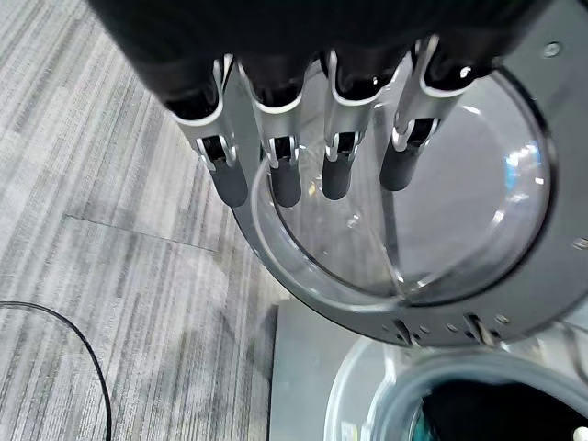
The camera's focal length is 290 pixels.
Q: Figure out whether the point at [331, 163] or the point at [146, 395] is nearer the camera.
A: the point at [331, 163]
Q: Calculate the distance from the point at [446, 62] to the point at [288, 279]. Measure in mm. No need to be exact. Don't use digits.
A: three hundred sixty-five millimetres
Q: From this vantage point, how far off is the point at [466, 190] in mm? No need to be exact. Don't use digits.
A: two hundred seventy-five millimetres
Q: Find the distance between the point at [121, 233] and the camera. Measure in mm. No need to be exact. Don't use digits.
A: five hundred twenty-five millimetres
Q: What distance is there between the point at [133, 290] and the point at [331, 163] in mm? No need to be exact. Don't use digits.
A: five hundred five millimetres
